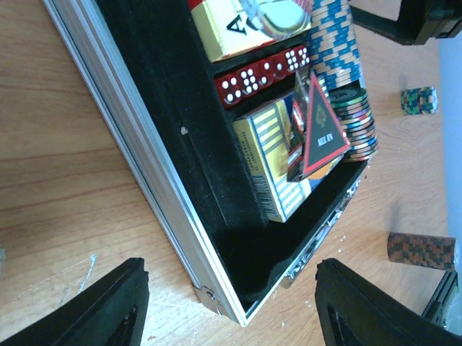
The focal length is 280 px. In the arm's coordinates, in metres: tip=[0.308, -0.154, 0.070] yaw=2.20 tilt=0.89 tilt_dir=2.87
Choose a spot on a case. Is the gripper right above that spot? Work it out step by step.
Case: pixel (149, 79)
Spot straight below the gripper: (147, 251)
Offset right in the image ≈ -0.006 m
Offset up in the image ≈ 0.081 m
Image right, in the arm's axes = (cos(yaw), sin(yaw)) = (cos(2.20), sin(2.20)) = (-0.589, 0.808)
Image up, in the arm's axes = (-sin(yaw), cos(yaw)) = (-0.808, -0.589)
Move = offset right × image right + offset up × image up = -0.006 × (-0.589, 0.808) + 0.081 × (-0.808, -0.589) = (-0.062, -0.053) m
Target = tip + move = (0.308, -0.154) + (-0.062, -0.053) = (0.246, -0.207) m
Length of the move = √((-0.062)² + (-0.053)²) = 0.082 m
Lined up (within 0.02 m)? 0.082 ≥ 0.02, so no
